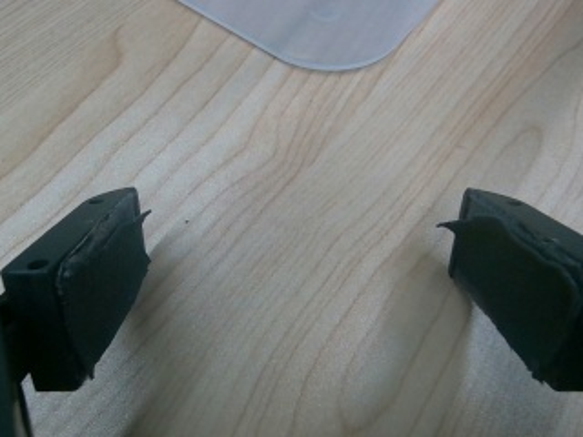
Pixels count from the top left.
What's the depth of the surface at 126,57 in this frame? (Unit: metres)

approx. 0.129 m

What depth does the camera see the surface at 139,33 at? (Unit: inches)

approx. 5.3 in

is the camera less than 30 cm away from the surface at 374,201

yes

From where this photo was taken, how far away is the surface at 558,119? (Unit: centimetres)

approx. 12.7 cm

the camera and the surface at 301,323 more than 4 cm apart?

yes

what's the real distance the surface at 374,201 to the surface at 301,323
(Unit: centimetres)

approx. 4.0 cm

